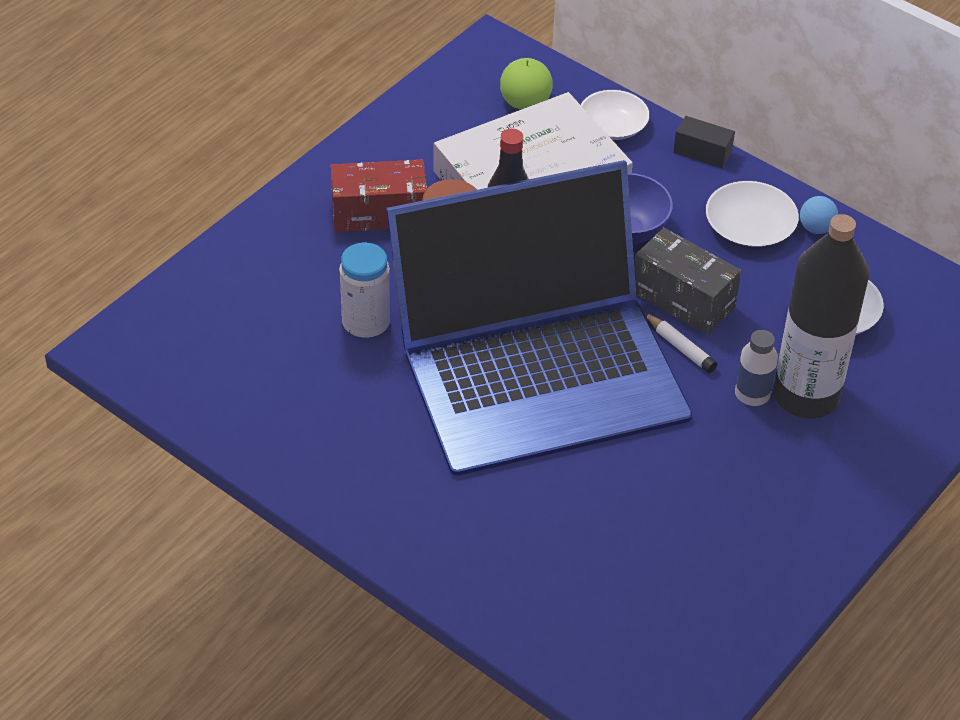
For this image, determine the depth of point [21, 425]. Use meters. Leave out the unit.
3.41
Work out how far the marker seen at [683, 344] is from the box seen at [686, 280]. Use meters. Leave out the unit.
0.08
I want to know how far the marker seen at [683, 344] is from the camera. Use meters. Leave out the unit.
2.70
From where this photo was taken, how far away is the box seen at [686, 280] in meters? Leave out the unit.
2.70
I'd like the distance from the camera to the bottle seen at [757, 369]. Use meters. Leave out the unit.
2.60
What's the camera depth reading for the ball seen at [818, 214] in meters? Leave out the unit.
2.83
